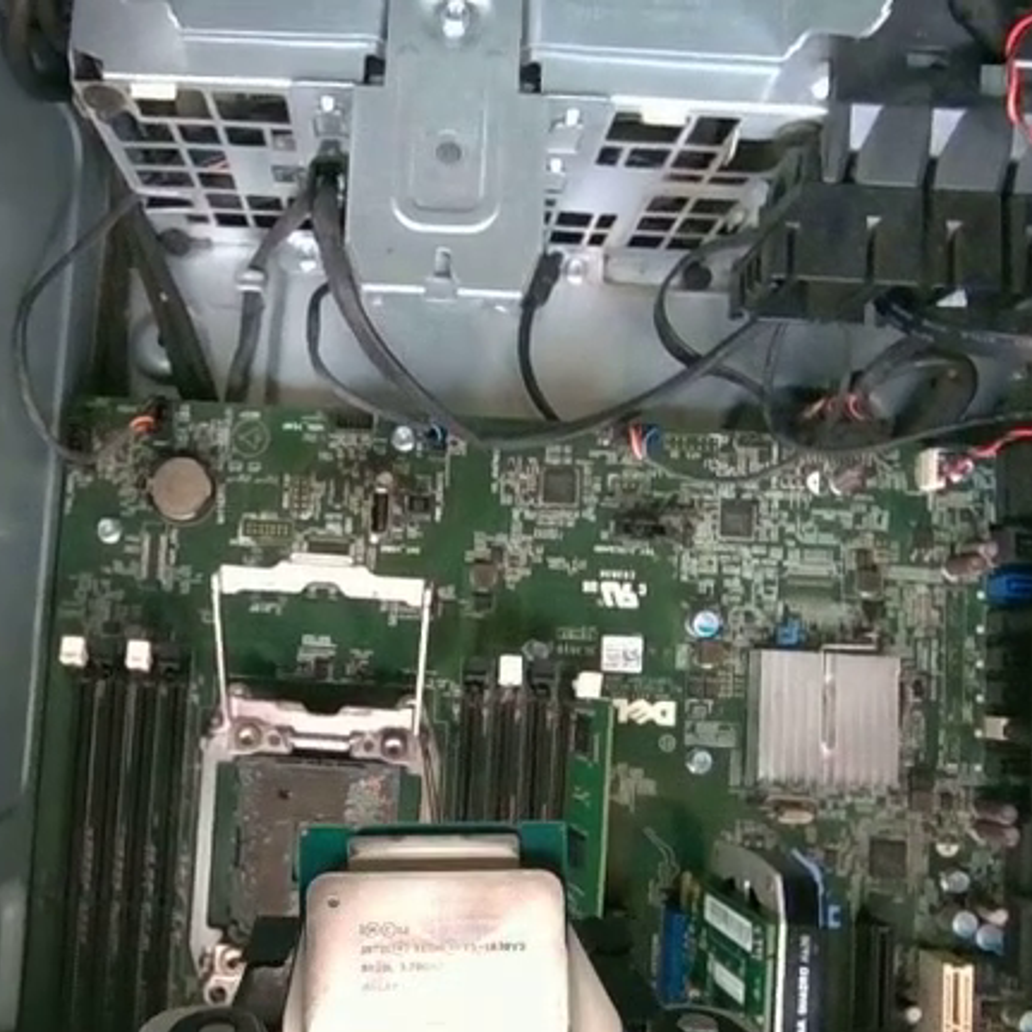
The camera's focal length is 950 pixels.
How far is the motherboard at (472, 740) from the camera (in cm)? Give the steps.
Actual size ≈ 30.4 cm
Endpoints: (44, 719), (989, 766)
Size in pixels = √((989 − 44)² + (766 − 719)²) = 946 px
Distance from the camera = focal length × actual size / size in pixels = 950 × 30.4 / 946 = 30.5 cm
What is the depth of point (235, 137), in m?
0.267
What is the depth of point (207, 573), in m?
0.310
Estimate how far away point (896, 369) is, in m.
0.297
